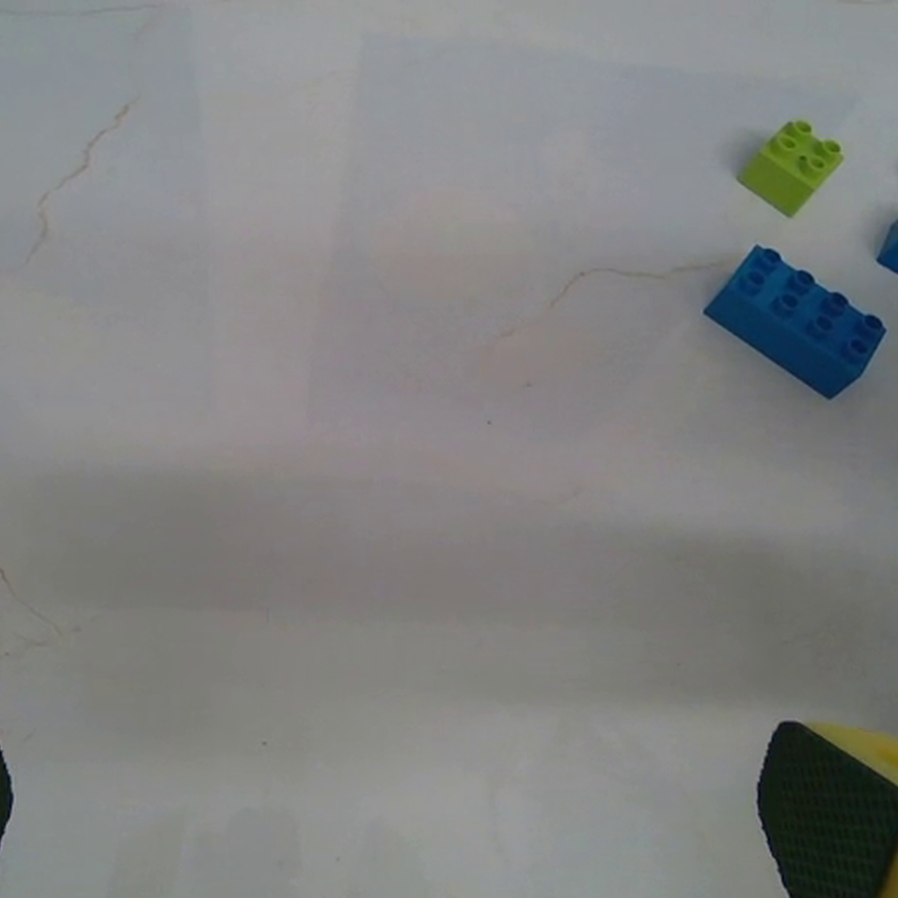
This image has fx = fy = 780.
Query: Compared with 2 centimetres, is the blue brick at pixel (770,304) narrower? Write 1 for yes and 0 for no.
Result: 0
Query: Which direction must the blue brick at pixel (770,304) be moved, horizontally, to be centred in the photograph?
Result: left
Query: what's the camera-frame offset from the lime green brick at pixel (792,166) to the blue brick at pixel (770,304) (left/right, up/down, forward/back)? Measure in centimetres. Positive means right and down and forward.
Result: -3.1, +7.2, -4.0
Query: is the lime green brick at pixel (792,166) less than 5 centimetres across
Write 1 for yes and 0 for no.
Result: 1
